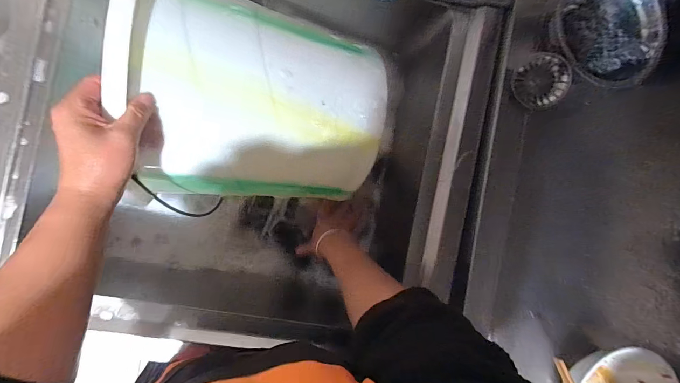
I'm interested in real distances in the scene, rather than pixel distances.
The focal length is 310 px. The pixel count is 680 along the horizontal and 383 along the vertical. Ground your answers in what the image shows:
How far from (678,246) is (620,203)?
0.155 metres

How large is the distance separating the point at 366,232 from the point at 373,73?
13.36 inches

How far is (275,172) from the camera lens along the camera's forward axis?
16.77 inches

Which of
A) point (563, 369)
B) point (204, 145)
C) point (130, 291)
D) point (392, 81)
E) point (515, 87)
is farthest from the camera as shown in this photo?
point (392, 81)

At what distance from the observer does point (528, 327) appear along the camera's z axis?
0.479 metres

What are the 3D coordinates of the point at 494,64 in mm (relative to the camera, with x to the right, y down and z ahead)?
(240, -197, 481)

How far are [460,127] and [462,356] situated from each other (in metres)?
0.331

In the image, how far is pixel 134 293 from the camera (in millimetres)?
552

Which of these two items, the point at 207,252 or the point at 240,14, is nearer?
the point at 240,14

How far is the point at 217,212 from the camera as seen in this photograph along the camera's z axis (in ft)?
1.927

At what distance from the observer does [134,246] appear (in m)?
0.572

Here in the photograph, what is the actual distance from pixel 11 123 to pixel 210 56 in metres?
0.263

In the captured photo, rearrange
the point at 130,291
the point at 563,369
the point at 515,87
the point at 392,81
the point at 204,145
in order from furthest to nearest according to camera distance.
the point at 392,81
the point at 130,291
the point at 515,87
the point at 563,369
the point at 204,145

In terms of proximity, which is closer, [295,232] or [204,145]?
[204,145]

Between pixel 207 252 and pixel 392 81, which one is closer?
pixel 207 252

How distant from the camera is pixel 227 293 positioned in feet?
1.982

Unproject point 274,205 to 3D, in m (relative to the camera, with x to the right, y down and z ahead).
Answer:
(-0.132, 0.029, 0.626)

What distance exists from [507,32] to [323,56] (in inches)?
11.30

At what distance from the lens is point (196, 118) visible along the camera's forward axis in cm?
35.6

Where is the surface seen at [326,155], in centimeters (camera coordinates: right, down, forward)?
(-1.9, -5.1, 43.4)

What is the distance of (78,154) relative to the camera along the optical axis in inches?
11.02

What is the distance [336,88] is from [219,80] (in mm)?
146

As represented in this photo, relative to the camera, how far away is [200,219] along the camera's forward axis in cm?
59.2
